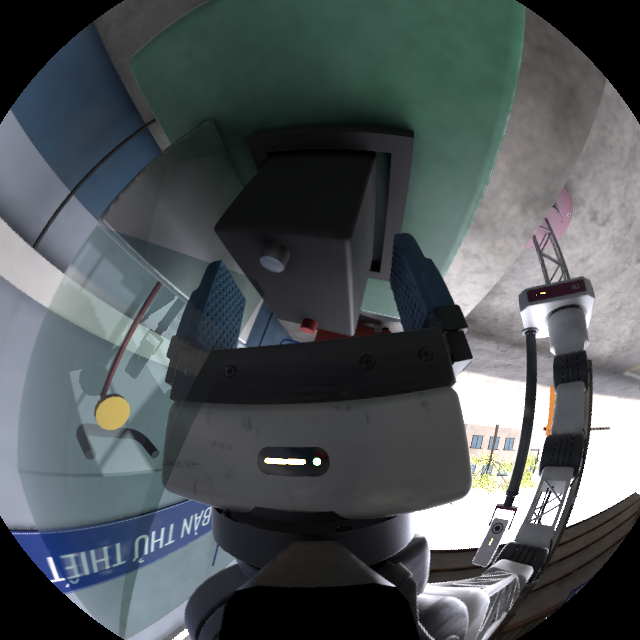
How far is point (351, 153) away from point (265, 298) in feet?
0.378

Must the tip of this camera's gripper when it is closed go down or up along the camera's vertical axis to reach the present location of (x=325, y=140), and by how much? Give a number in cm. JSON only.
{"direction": "up", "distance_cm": 7.5}

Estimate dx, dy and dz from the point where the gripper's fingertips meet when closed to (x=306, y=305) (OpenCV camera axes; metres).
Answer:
(-0.003, 0.020, 0.023)

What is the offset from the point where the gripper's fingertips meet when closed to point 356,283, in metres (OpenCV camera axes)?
(0.026, 0.009, -0.003)

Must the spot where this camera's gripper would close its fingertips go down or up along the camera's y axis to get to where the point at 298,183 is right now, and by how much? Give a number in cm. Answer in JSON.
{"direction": "up", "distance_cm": 4.1}

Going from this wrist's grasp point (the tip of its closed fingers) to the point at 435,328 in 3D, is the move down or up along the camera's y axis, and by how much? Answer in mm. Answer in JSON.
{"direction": "down", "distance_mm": 32}

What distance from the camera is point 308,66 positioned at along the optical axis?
0.217 ft

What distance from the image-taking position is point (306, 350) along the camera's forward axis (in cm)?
6.9

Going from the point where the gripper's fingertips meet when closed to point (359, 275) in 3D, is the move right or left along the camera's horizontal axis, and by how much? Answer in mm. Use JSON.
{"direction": "right", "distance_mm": 29}

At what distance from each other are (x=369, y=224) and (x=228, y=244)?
87 millimetres

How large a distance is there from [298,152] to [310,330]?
0.423 ft

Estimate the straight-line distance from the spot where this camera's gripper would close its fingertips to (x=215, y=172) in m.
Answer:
0.108

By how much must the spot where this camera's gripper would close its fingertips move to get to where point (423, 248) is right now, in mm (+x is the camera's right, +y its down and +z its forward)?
(97, -33, 50)

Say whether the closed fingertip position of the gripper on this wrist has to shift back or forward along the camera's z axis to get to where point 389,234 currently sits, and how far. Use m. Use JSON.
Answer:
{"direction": "forward", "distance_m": 0.032}

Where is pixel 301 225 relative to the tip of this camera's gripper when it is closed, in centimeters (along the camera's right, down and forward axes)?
(-0.2, -0.9, -4.1)

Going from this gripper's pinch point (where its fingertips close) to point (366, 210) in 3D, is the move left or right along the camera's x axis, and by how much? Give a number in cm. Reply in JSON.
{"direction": "right", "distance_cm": 3.1}

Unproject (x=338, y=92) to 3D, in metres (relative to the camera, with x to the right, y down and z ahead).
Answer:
(0.010, -0.127, 0.080)

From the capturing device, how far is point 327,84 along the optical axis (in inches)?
3.00

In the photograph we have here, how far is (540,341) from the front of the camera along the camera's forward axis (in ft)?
5.944

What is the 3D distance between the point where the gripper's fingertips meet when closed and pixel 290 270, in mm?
16
